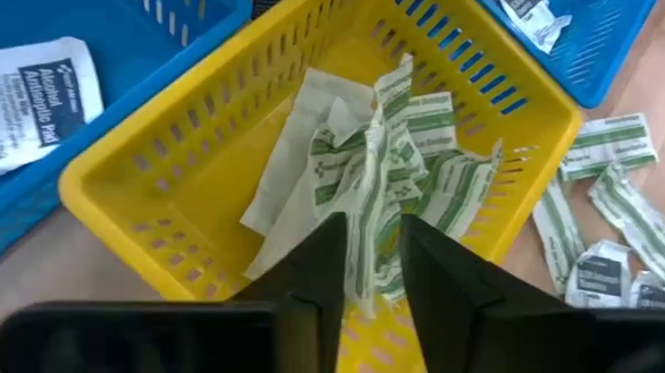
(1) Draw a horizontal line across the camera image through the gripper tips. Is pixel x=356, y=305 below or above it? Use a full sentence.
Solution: Pixel x=356, y=305 appears below the gripper tips in the camera image.
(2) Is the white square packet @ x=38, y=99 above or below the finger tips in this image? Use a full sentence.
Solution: In the image, the white square packet @ x=38, y=99 is above the finger tips.
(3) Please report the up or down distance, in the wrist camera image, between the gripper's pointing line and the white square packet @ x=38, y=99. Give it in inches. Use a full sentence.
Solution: Aligning the fingers with the white square packet @ x=38, y=99, as seen in the wrist camera, takes a vertical move of 1.3 inches up.
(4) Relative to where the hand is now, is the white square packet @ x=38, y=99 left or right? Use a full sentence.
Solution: In this image, the white square packet @ x=38, y=99 sits on the gripper's left.
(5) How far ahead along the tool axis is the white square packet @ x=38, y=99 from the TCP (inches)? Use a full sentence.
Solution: The white square packet @ x=38, y=99 lies ahead of the gripper tips, along the gripper axis, by 1.7 inches.
